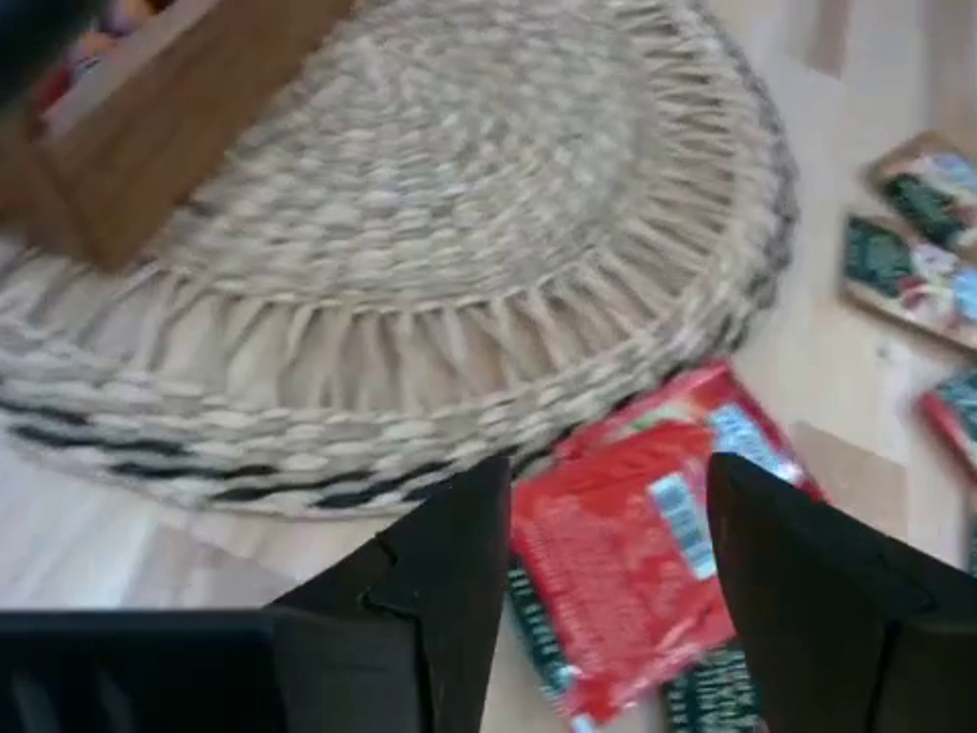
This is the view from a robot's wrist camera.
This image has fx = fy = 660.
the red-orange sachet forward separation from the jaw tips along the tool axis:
65 millimeters.
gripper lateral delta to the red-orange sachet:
7 millimeters to the right.
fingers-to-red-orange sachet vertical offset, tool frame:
54 millimeters down.
